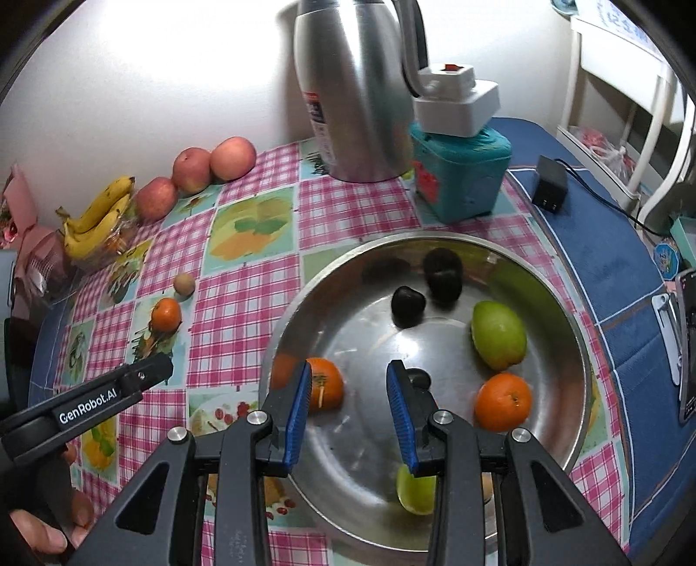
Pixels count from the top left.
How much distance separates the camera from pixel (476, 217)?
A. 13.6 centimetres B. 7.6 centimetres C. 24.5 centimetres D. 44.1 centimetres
C.
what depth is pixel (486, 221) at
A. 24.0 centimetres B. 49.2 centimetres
A.
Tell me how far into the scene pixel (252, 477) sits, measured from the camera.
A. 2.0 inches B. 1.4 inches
A.
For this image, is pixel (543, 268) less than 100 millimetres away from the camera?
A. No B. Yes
A.
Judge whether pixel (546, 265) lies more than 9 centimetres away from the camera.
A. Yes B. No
A.
